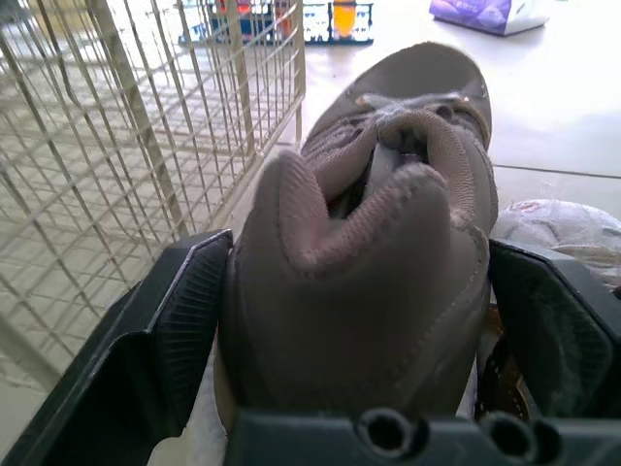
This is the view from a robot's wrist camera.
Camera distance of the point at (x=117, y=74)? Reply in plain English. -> 0.119 metres from the camera.
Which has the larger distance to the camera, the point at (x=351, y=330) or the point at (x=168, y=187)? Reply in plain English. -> The farther one is the point at (x=168, y=187).
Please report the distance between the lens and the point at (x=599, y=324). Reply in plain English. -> The depth is 0.060 metres.
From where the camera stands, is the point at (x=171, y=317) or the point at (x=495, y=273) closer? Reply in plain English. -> the point at (x=171, y=317)
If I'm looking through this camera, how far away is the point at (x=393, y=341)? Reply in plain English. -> 0.064 metres from the camera.
